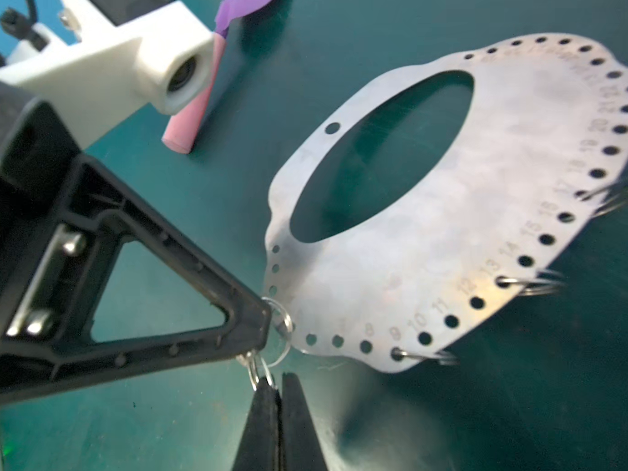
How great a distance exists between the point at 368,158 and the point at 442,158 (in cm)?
4.0

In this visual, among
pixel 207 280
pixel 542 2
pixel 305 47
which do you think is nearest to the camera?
pixel 207 280

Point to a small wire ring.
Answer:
(281,323)

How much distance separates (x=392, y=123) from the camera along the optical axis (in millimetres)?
175

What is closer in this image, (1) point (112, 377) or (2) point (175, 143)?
(1) point (112, 377)

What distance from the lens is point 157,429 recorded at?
18.9cm

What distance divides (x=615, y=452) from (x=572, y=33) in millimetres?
149

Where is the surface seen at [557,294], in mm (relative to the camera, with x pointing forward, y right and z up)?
(123, 85, -19)

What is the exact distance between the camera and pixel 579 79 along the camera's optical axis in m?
0.133

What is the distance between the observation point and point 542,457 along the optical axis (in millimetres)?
115

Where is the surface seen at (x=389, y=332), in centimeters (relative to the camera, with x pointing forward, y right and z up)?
(12.6, 2.8, -3.4)

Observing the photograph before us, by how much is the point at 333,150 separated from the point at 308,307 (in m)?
0.092

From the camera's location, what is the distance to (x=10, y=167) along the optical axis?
0.188 ft

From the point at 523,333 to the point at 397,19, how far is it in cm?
17.7

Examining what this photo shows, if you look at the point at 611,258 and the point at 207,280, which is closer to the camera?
the point at 207,280

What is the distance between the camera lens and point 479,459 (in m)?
0.121

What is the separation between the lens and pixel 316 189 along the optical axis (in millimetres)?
185

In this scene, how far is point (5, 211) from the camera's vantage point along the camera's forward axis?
0.068m
